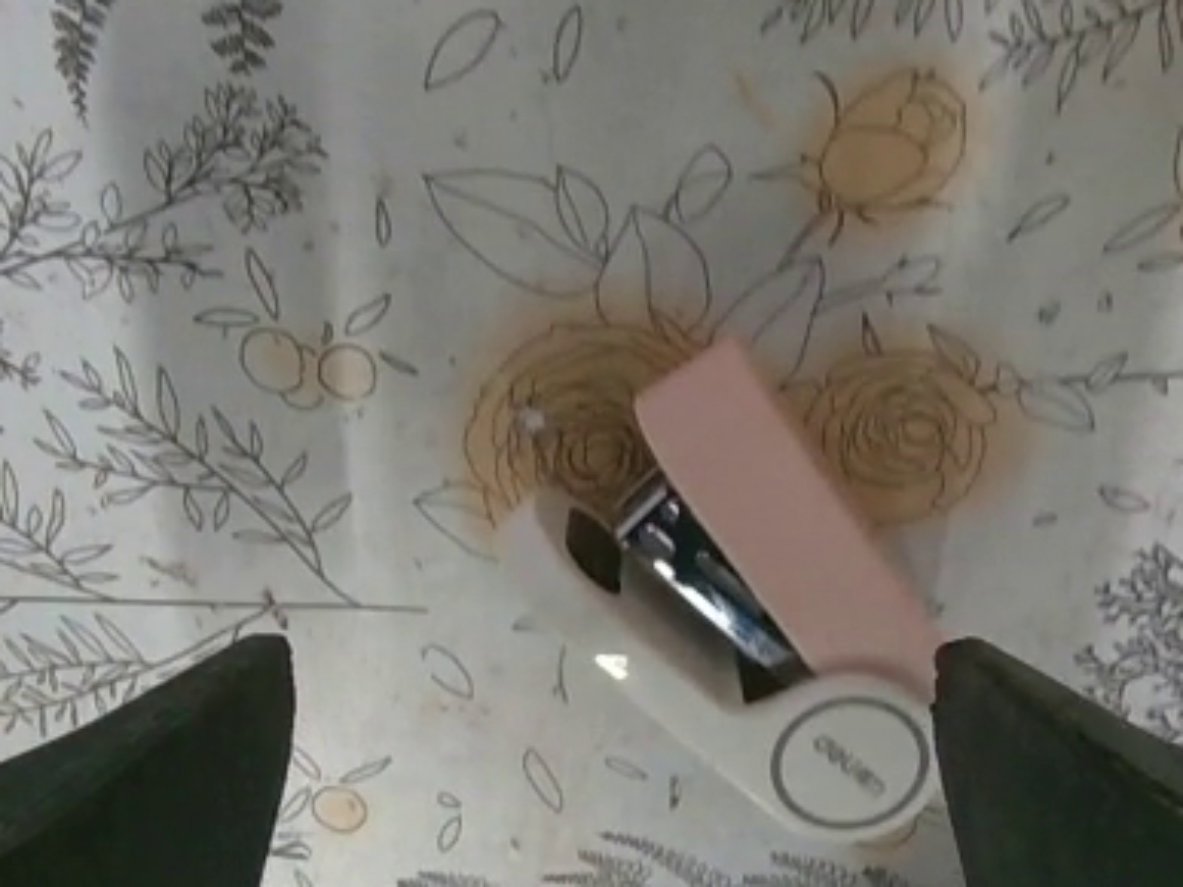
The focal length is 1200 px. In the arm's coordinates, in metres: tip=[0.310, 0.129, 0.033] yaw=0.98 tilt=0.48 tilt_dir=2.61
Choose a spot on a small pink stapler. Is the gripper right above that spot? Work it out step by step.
Small pink stapler: pixel (744, 607)
Spot straight below the gripper: (612, 652)
Offset right in the picture ≈ 0.017 m
Offset up in the picture ≈ 0.004 m
Picture right, in the arm's axes = (cos(yaw), sin(yaw)) = (cos(0.98), sin(0.98)) = (0.557, 0.830)
Picture up, in the arm's axes = (-sin(yaw), cos(yaw)) = (-0.830, 0.557)
Move = offset right · picture right + offset up · picture up = 0.017 · (0.557, 0.830) + 0.004 · (-0.830, 0.557) = (0.006, 0.016) m
Goal = tip + move = (0.310, 0.129) + (0.006, 0.016) = (0.316, 0.145) m
Length of the move = √(0.006² + 0.016²) = 0.017 m
Lined up (within 0.02 m)? 0.017 < 0.02, so yes
